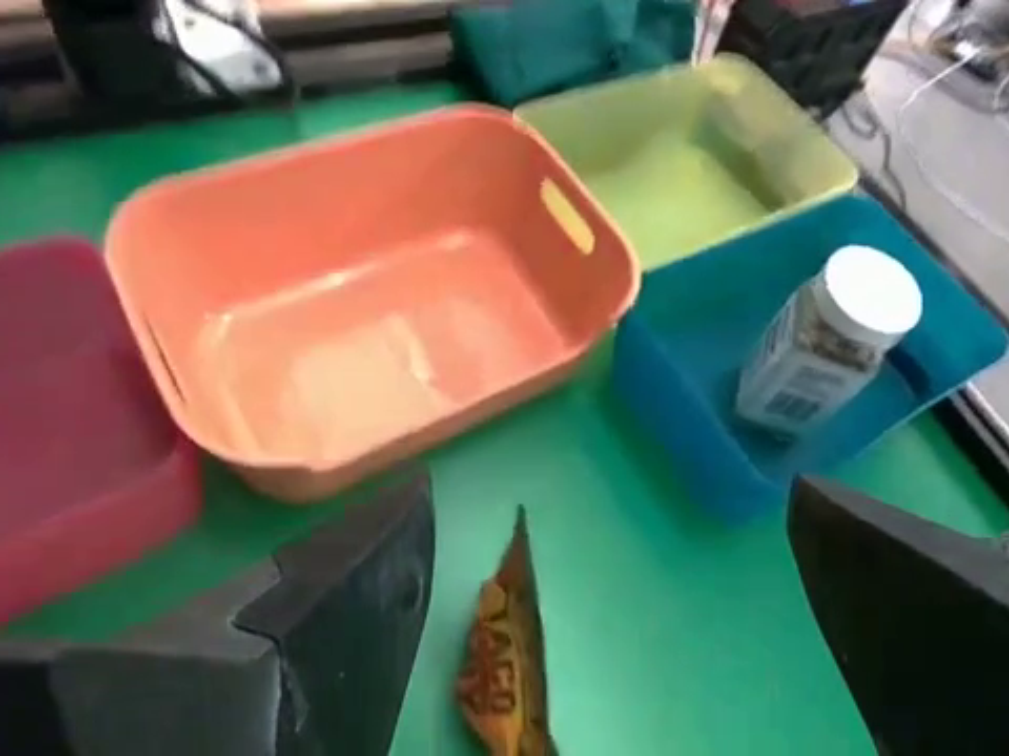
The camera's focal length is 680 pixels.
Q: After mirroring the image left-to-right, would the white-capped jar sit to the right or left of the orange-brown sachet near (501, 656)?
[A] left
[B] right
A: [A]
Q: If the white-capped jar were in the middle of the frame, which direction, right or left, would the camera turn to put the orange-brown sachet near (501, 656) there instead?
[A] right
[B] left
A: [B]
